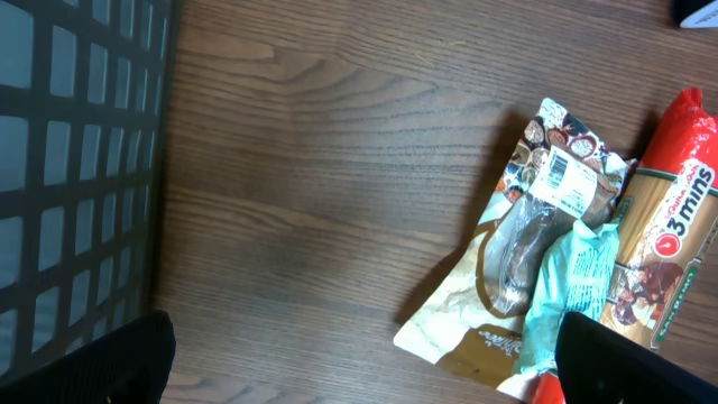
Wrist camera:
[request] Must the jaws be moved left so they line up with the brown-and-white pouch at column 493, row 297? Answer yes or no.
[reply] no
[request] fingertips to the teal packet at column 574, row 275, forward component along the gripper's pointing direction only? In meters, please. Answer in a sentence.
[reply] The fingertips would draw level with the teal packet at column 574, row 275 after a forward move of 0.141 meters.
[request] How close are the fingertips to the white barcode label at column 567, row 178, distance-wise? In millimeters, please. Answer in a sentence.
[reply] The distance from the fingertips to the white barcode label at column 567, row 178 is 237 millimeters.
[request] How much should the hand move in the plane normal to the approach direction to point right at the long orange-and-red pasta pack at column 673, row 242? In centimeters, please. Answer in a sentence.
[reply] Aligning the claw with the long orange-and-red pasta pack at column 673, row 242 in the gripper's own frame takes 23.6 centimeters right and 7.4 centimeters down.
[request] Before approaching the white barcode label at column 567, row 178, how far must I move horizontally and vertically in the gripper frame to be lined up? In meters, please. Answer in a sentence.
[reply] Aligning the claw with the white barcode label at column 567, row 178 in the end effector's frame takes 0.153 meters right and 0.030 meters down.
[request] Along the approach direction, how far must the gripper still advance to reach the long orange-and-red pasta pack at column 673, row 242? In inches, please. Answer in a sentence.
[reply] Along where the gripper points, the separation between its tips and the long orange-and-red pasta pack at column 673, row 242 is 6.3 inches.
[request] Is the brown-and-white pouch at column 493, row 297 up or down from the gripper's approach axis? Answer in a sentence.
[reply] For pointing at the brown-and-white pouch at column 493, row 297, the required vertical shift in the gripper's frame is down.
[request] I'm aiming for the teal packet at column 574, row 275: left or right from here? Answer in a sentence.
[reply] The teal packet at column 574, row 275 is positioned to the gripper's right.
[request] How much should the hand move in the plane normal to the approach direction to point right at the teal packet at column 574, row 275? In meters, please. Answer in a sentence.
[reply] To line the gripper up with the teal packet at column 574, row 275 in its own frame, it should move 0.155 meters right and 0.089 meters down.
